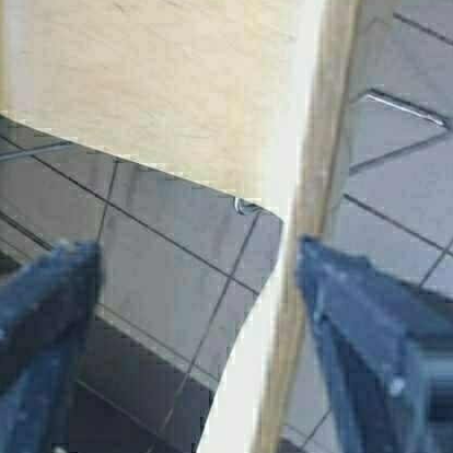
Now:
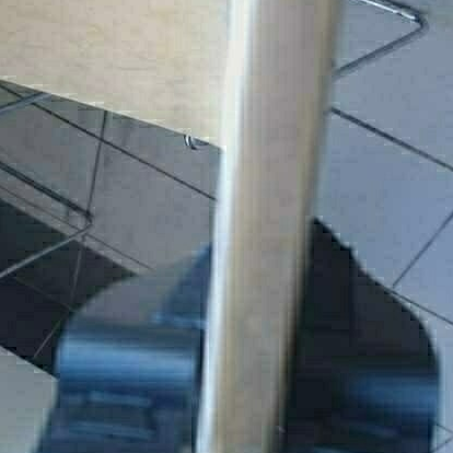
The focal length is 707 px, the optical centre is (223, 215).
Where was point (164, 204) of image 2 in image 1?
[161, 265]
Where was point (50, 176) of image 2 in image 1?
[59, 237]
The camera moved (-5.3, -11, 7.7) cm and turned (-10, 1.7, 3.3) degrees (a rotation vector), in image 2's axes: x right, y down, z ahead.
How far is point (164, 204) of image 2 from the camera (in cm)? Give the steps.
Match in image 1: (161, 265)
Lens distortion: small
Without the rotation = (161, 265) rotated by (10, -1.7, -3.3) degrees = (139, 145)
Parallax in y = 145 − 204 = -59 px
Pixels from centre = 145 − 215 = -70 px
Depth = (focal length × move down − pixels from centre × move ahead) ÷ parallax = (707 × (-11) − (-70) × 7.7) ÷ (-59) = (-7777 − (-539)) ÷ (-59) = -7238 ÷ (-59) = 122.7 cm
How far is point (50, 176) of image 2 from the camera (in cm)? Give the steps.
Match in image 1: (59, 237)
Lens distortion: small
Without the rotation = (59, 237) rotated by (10, -1.7, -3.3) degrees = (33, 123)
Parallax in y = 123 − 176 = -53 px
Pixels from centre = 123 − 215 = -92 px
Depth = (focal length × move down − pixels from centre × move ahead) ÷ parallax = (707 × (-11) − (-92) × 7.7) ÷ (-53) = (-7777 − (-708.4)) ÷ (-53) = -7068.6 ÷ (-53) = 133.4 cm
